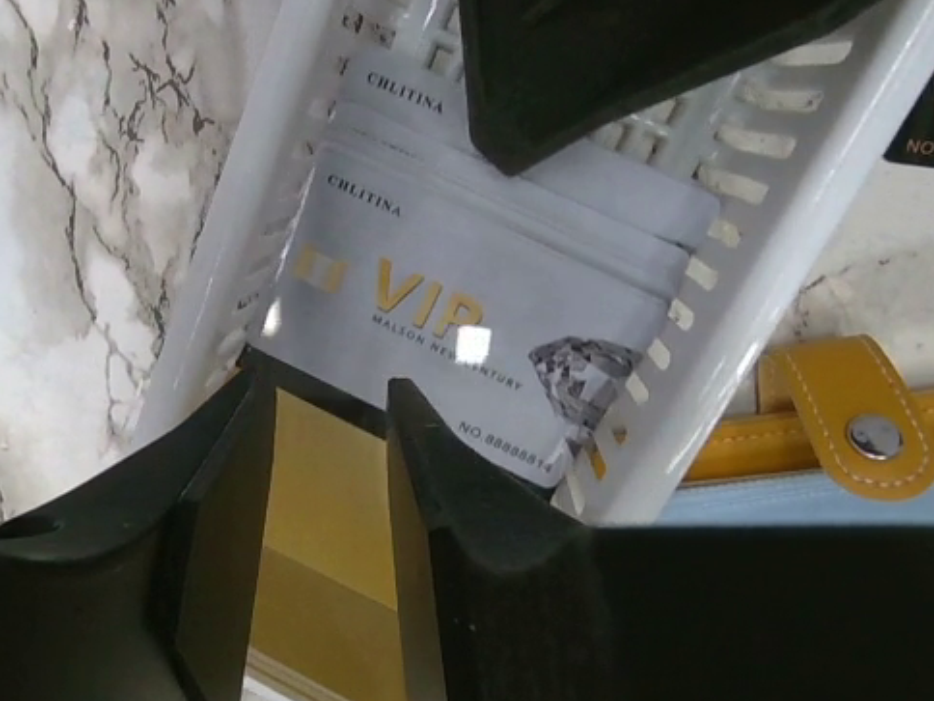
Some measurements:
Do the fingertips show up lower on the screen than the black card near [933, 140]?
yes
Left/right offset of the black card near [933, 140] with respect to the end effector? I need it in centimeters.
right: 13.3 cm
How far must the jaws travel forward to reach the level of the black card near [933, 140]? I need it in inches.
about 2.0 in
